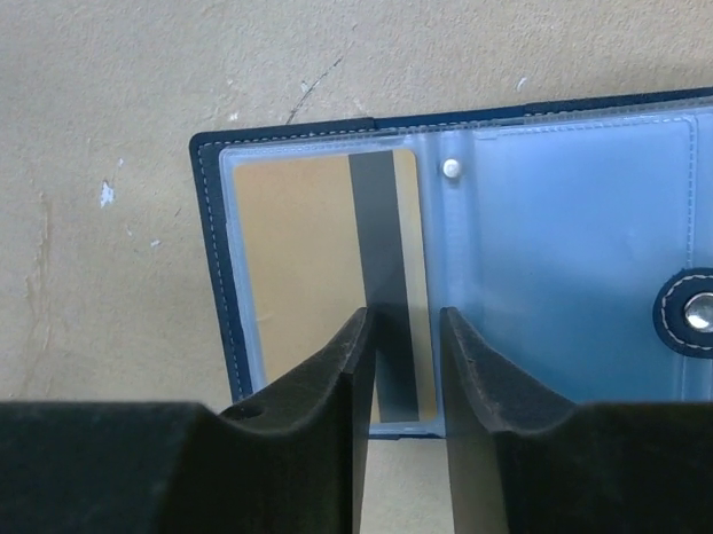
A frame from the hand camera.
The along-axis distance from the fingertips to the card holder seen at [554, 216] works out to 1.6 centimeters.
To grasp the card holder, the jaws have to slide right.
